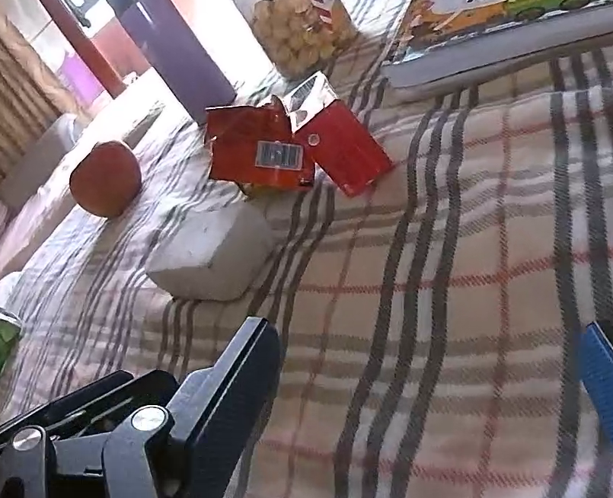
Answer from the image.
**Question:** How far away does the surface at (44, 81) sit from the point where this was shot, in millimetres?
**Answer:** Approx. 2096 mm.

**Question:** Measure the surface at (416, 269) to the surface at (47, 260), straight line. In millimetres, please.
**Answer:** Approx. 595 mm.

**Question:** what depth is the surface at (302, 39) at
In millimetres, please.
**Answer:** Approx. 422 mm.

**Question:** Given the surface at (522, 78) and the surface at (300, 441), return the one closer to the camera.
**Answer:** The surface at (300, 441).

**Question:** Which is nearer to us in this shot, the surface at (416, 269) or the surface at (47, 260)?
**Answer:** The surface at (416, 269).

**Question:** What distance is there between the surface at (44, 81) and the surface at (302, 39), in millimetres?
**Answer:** Approx. 2285 mm.

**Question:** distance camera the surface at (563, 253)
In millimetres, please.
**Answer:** Approx. 151 mm.

